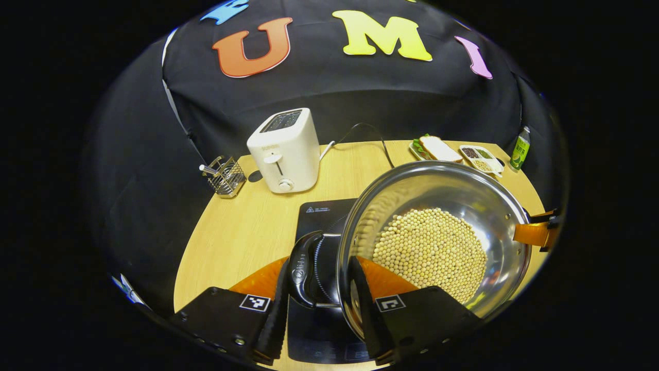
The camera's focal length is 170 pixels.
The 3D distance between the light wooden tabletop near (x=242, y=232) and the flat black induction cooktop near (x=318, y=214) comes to 18.5 centimeters.
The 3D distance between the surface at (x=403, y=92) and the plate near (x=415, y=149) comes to 26.0 centimeters.
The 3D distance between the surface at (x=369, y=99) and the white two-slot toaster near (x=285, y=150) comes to 40.3 centimeters.
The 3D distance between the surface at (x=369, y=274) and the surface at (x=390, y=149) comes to 47.0 centimeters.
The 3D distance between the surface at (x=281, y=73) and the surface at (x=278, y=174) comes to 41.0 centimeters.
